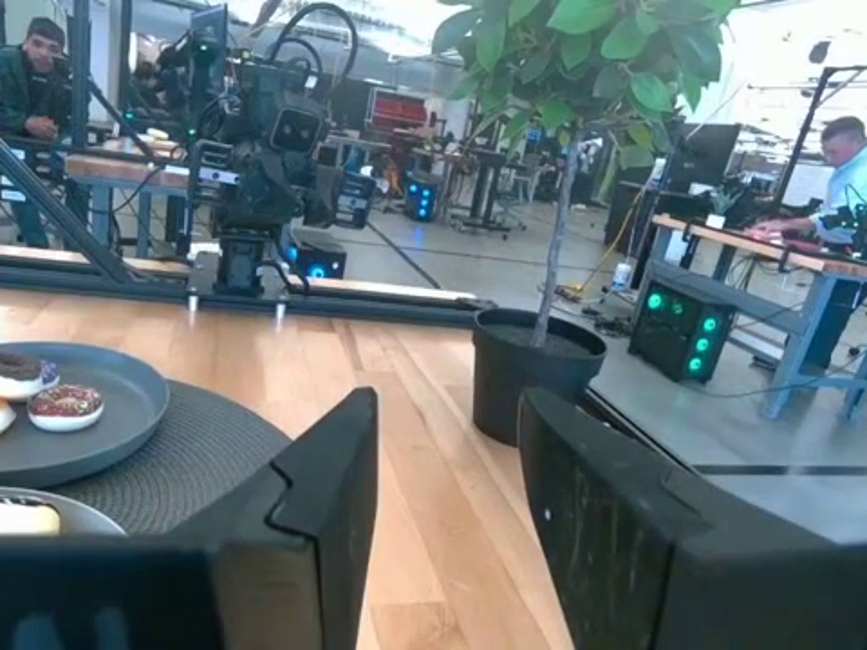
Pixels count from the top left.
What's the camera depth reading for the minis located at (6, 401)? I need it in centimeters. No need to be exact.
41cm
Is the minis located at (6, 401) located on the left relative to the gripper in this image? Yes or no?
Yes
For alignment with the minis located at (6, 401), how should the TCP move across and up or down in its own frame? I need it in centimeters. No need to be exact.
28cm left and 14cm down
